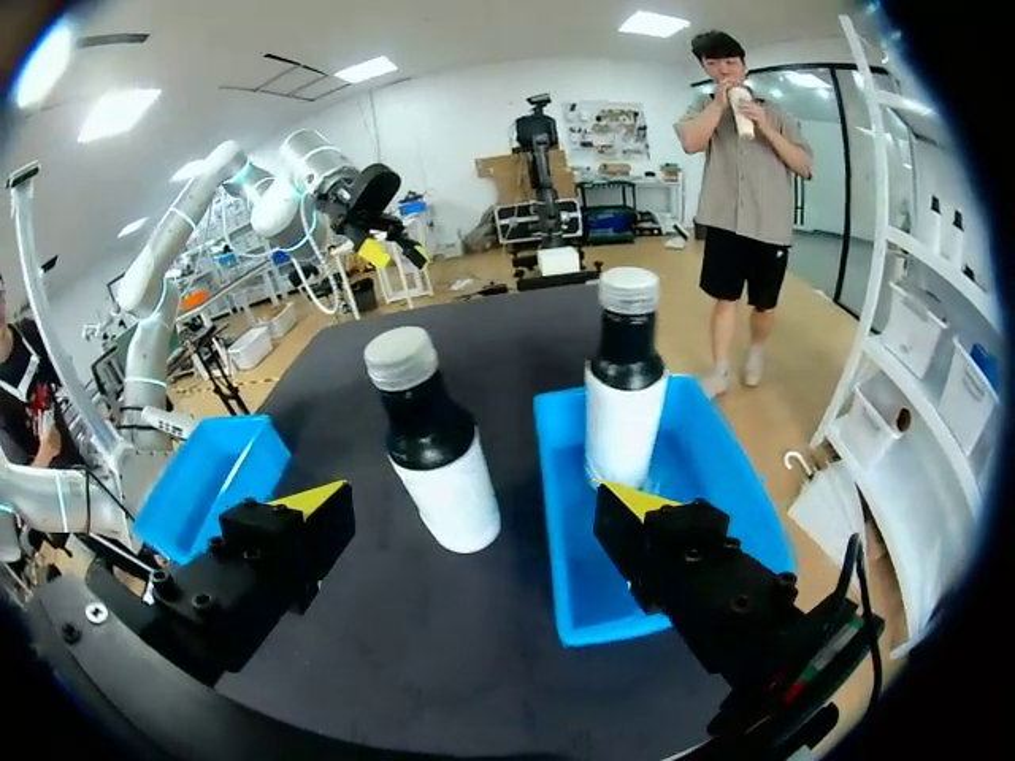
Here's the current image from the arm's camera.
<question>distance from camera to the bottle at pixel (435, 452)? In inches, please. Return JSON.</question>
<answer>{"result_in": 7.9}</answer>
<question>Measure the width of the bottle at pixel (435, 452) from the image. In inches, please. Return JSON.</question>
<answer>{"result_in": 2.3}</answer>
<question>I'm curious how wide the cap at pixel (400, 357) is. In inches, please. Return JSON.</question>
<answer>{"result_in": 1.5}</answer>
<question>Need depth of the cap at pixel (400, 357) from the camera. In inches, please. Return JSON.</question>
<answer>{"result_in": 6.8}</answer>
<question>distance from the bottle at pixel (435, 452) to the cap at pixel (400, 357)? In inches, please. Return JSON.</question>
<answer>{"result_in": 2.5}</answer>
